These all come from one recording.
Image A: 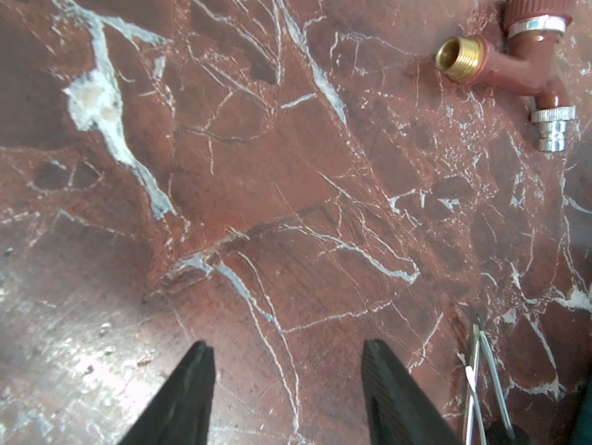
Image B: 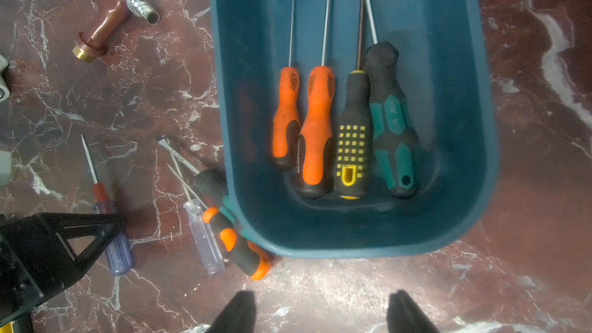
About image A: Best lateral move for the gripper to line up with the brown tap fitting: right.
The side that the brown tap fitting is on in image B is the left.
